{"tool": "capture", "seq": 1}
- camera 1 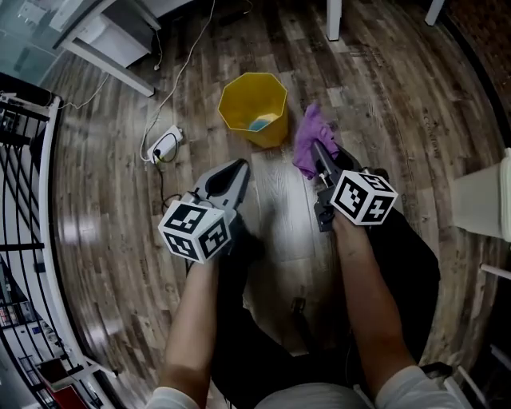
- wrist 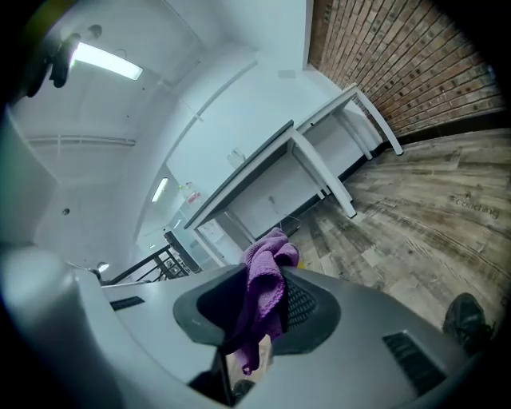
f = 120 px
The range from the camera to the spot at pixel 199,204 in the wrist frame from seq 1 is 1.50 meters.
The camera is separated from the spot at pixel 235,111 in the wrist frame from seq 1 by 1.38 meters.
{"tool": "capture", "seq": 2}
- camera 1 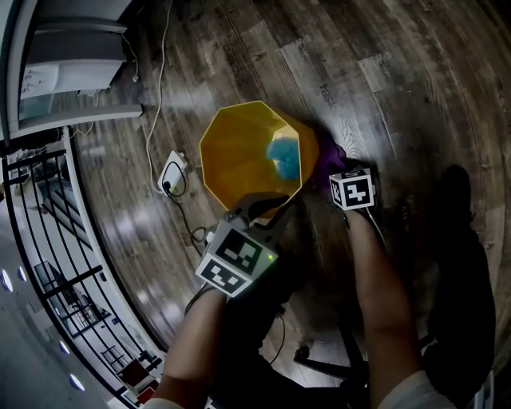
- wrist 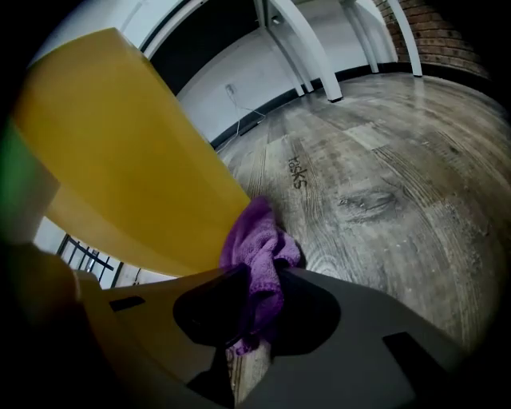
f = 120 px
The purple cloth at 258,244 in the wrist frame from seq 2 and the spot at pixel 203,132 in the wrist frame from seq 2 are 1.50 meters apart.
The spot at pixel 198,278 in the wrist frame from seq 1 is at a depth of 0.07 meters.
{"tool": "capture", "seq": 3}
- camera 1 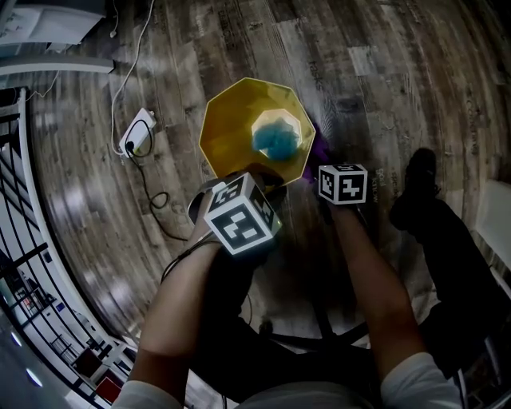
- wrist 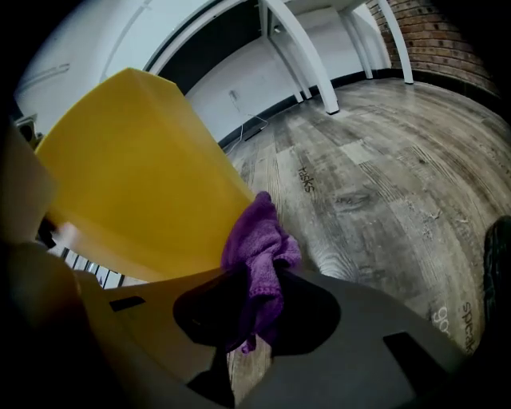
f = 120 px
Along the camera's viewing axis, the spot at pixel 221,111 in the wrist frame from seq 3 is 1.03 meters out.
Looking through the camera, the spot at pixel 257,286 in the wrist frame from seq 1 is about 0.09 meters away.
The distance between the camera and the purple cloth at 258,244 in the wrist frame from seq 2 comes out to 0.11 meters.
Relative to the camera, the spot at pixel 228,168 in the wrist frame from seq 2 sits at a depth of 0.46 meters.
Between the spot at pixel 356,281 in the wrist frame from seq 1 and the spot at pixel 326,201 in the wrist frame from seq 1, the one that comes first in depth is the spot at pixel 356,281 in the wrist frame from seq 1.
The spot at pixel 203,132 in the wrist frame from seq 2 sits 1.16 meters from the camera.
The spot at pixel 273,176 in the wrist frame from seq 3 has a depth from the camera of 0.38 meters.
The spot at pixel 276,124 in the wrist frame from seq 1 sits 1.31 meters from the camera.
